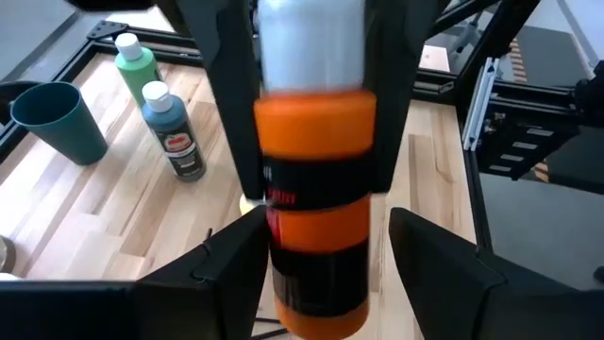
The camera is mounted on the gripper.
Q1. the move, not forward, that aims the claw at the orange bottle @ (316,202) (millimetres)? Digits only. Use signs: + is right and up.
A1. (-7, 21)

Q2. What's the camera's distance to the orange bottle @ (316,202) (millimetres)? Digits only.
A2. 78

